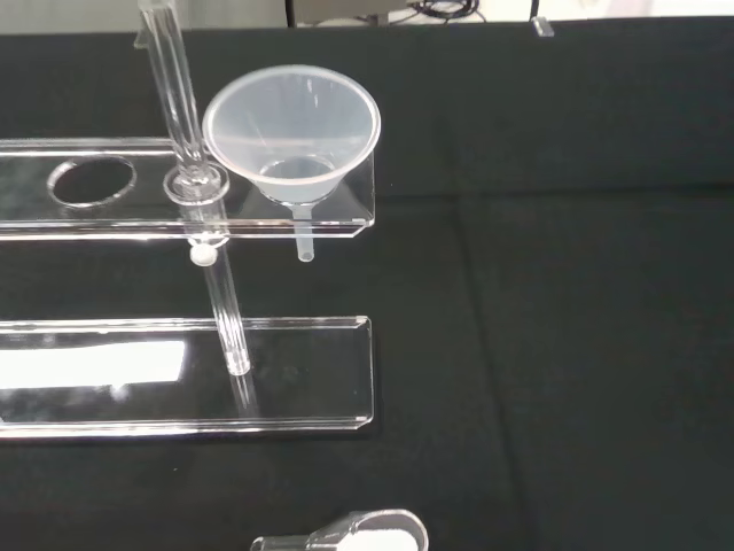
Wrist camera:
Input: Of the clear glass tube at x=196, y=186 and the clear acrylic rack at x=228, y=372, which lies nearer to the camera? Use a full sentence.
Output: From the camera's viewpoint, the closer of the clear glass tube at x=196, y=186 and the clear acrylic rack at x=228, y=372 is the clear glass tube.
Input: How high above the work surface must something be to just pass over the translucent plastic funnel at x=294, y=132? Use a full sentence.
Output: The top of the translucent plastic funnel at x=294, y=132 is 0.23m above the work surface.
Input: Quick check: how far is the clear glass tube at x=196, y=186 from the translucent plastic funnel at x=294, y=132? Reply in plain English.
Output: Straight-line distance, the clear glass tube at x=196, y=186 to the translucent plastic funnel at x=294, y=132: 0.06m.
